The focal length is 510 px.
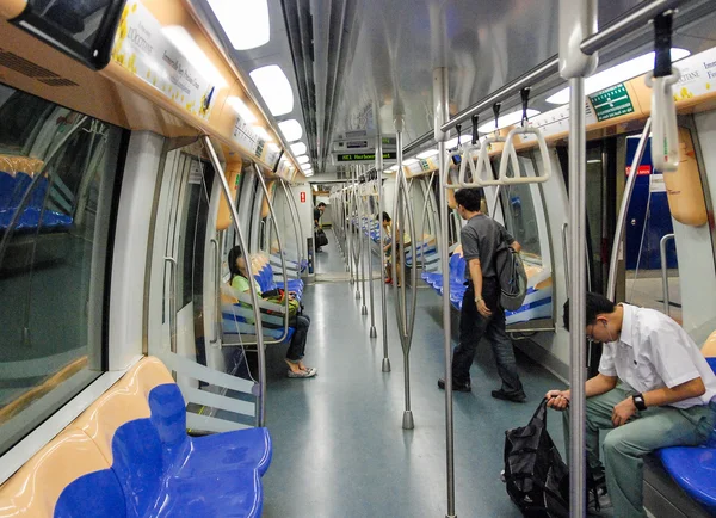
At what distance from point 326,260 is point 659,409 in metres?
14.1

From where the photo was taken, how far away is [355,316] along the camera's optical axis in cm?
796

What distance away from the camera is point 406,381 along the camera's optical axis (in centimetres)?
393

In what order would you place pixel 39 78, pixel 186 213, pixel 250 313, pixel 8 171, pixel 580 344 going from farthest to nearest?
pixel 250 313 > pixel 186 213 > pixel 8 171 > pixel 39 78 > pixel 580 344

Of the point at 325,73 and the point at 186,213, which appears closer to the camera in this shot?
the point at 325,73

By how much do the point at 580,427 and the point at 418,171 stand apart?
9.08 metres

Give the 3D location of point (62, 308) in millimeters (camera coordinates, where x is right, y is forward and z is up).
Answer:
(-1519, 2627, -255)

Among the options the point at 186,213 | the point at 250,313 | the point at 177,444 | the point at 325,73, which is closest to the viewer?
the point at 177,444

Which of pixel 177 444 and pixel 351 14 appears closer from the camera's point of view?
pixel 351 14

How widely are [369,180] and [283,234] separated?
7.51 ft

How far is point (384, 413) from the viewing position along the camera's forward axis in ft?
14.1

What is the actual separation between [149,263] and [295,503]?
1638 millimetres

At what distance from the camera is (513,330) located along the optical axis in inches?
197

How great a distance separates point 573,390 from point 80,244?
2.36 meters

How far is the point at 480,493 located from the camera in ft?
9.92

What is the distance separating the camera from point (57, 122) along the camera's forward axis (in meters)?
2.24

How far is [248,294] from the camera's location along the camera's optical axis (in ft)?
15.6

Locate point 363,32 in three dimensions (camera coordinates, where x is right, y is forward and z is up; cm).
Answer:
(3, 243, 107)

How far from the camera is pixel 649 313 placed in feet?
7.98

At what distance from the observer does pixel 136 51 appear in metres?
1.63

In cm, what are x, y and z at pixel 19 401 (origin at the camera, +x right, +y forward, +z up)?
(-132, 199, -56)

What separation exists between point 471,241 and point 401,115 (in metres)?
1.48

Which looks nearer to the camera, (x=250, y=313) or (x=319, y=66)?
(x=319, y=66)
